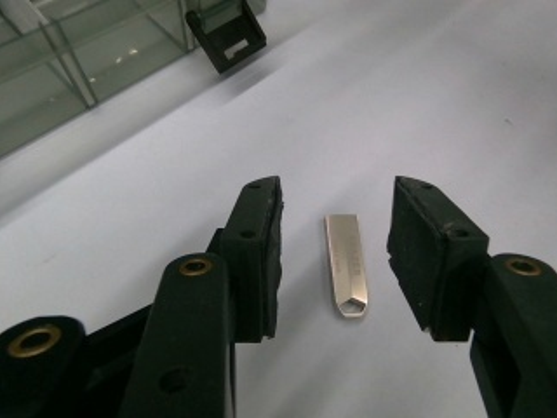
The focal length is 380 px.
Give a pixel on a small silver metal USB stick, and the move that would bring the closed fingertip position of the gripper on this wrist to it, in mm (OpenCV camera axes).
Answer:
[345, 265], offset (5, 19, 26)

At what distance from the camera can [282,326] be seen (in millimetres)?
130

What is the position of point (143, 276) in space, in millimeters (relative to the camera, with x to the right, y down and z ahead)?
(-46, 23, 134)

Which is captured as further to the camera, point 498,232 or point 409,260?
point 498,232

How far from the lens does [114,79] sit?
15.4 cm

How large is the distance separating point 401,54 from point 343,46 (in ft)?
0.10

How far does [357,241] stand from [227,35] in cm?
9.9

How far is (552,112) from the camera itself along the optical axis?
7.18 inches

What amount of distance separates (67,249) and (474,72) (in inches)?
7.90

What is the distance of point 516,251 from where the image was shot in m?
0.15

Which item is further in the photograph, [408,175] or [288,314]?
[408,175]

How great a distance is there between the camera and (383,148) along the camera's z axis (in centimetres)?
16.3

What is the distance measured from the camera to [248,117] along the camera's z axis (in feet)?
0.54

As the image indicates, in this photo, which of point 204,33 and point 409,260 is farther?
point 204,33

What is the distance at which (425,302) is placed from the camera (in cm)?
7.8

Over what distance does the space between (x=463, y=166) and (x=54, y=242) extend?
0.17 metres

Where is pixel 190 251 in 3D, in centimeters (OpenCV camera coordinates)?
(-3.1, 1.5, 13.8)

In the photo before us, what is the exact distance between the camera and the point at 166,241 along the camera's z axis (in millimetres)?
139
